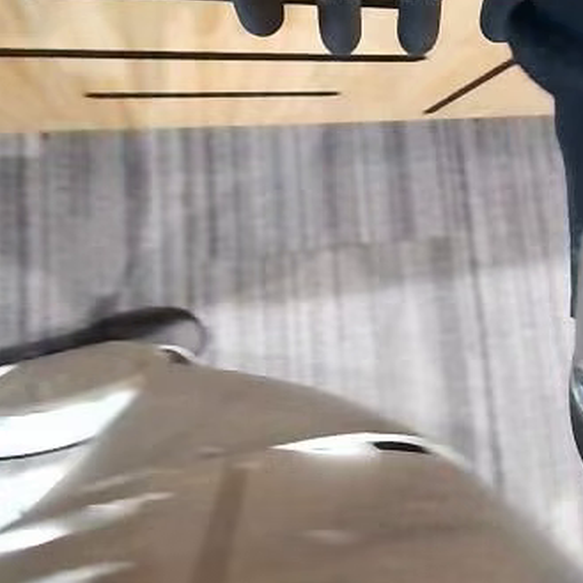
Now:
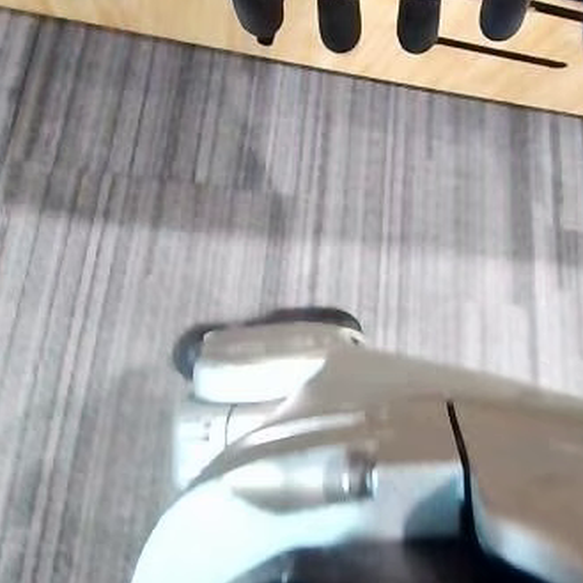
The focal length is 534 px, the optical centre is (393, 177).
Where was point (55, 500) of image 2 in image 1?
out of view
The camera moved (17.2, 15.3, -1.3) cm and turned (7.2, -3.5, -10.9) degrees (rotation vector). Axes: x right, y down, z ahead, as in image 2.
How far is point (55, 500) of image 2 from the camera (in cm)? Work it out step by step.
Match in image 1: out of view, so can't triangulate
Depth by eye ≈ 44.8 cm
